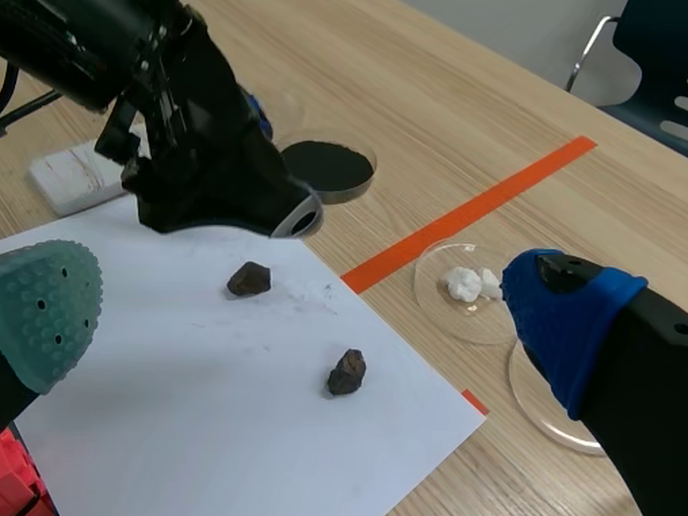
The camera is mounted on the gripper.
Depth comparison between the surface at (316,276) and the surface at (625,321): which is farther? The surface at (316,276) is more distant.
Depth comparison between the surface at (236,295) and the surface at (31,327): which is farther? That would be the surface at (236,295).
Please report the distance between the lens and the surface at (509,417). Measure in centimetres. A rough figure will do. Maybe 32 centimetres.
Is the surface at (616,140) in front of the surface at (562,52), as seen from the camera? Yes
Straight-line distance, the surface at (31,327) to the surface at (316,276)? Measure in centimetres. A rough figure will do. About 29 centimetres apart.
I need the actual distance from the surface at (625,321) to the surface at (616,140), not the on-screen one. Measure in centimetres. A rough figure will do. It comes to 54 centimetres.
